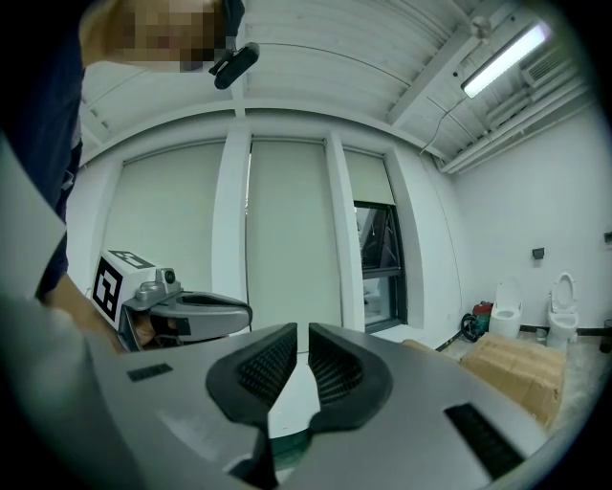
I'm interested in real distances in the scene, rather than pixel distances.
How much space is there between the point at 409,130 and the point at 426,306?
2104 mm

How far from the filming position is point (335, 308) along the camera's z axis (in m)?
1.171

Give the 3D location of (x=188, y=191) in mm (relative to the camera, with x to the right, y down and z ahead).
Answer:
(-1070, -518, 1058)

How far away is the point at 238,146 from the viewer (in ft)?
3.417

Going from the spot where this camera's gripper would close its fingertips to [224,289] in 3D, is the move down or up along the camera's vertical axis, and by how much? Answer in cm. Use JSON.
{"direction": "down", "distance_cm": 22.0}

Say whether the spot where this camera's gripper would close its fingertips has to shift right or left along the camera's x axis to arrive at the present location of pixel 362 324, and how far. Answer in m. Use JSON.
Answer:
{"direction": "right", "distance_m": 0.446}

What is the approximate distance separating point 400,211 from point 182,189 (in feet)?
7.404

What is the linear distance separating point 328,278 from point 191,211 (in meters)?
1.321

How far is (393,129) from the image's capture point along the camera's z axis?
1.256m

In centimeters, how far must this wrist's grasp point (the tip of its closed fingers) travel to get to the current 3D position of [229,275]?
94.9

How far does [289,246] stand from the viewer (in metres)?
1.168

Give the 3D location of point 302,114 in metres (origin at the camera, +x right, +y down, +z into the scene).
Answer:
(-0.039, -1.388, 1.181)

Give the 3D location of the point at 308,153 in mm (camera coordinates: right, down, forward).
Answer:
(20, -986, 1344)

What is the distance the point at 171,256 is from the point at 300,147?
1.601 m

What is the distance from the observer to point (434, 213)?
4.531ft

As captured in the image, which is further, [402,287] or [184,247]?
[402,287]

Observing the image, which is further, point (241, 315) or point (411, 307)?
point (411, 307)

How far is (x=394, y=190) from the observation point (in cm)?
150.4

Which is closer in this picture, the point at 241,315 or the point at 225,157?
the point at 241,315

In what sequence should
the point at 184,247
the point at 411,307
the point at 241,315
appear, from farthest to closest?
1. the point at 411,307
2. the point at 184,247
3. the point at 241,315

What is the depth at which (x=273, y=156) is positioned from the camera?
1.259 m

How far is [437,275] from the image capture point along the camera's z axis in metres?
1.247

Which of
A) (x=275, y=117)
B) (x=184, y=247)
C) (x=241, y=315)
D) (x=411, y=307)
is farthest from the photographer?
(x=411, y=307)

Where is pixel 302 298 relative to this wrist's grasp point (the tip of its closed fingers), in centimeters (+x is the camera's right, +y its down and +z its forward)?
(-2.3, 34.4, 102.4)

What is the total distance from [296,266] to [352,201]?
70.8cm

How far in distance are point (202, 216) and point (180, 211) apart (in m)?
0.240

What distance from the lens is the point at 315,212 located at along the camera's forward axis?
49.51 inches
